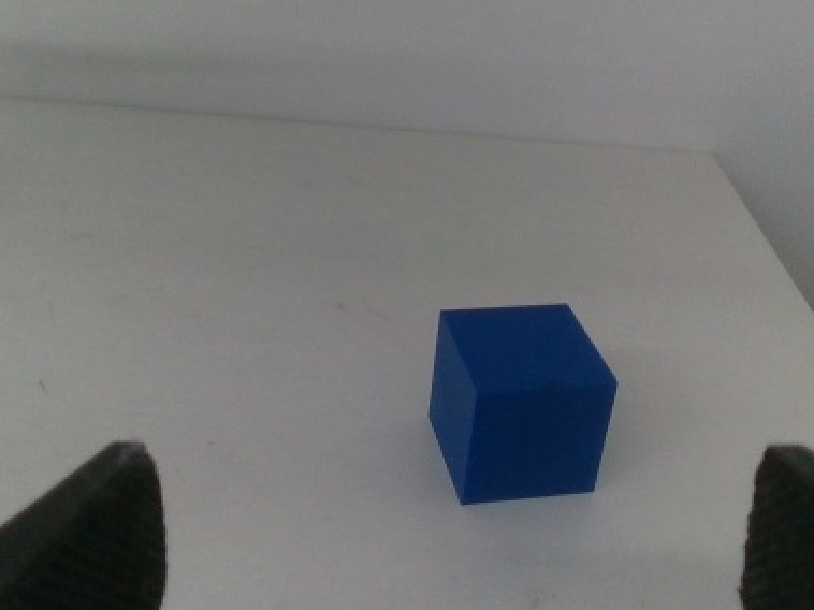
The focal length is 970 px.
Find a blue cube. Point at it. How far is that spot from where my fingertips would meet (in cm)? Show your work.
Where the fingertips would meet: at (464, 506), depth ≈ 11.9 cm
Blue cube: at (522, 402), depth ≈ 32.5 cm
Ahead = object depth − fingertip depth = 32.5 − 11.9 = 20.6 cm
Right of the fingertips ≈ 3.1 cm
Down from the fingertips ≈ 2.1 cm
Distance = √(ahead² + right² + down²) = √(20.6² + 3.1² + 2.1²) = 20.9 cm
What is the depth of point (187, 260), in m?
0.470
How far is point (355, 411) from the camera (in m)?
0.385
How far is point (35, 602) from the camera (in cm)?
8.1
